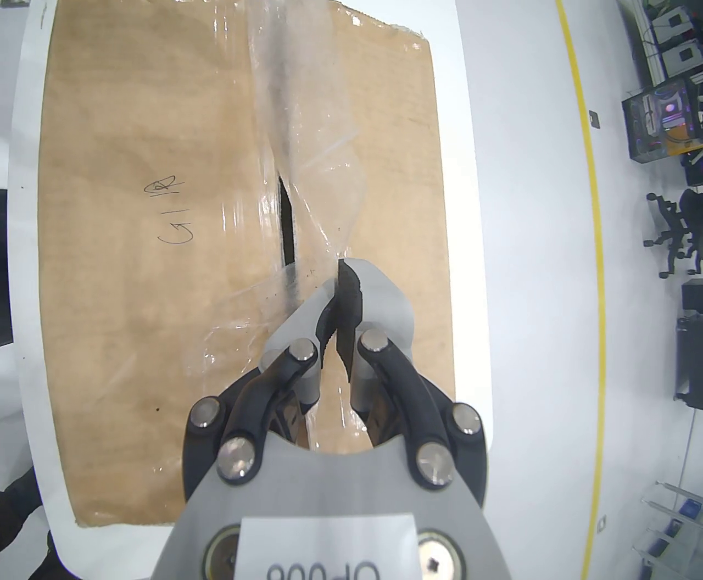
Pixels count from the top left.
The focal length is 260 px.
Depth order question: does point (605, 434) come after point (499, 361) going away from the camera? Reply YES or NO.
YES
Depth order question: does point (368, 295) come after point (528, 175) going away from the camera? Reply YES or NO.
NO
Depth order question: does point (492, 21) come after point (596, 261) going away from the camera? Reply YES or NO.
NO
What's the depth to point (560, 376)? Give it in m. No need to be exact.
approx. 1.5 m
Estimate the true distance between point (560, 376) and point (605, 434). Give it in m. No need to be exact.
approx. 0.8 m
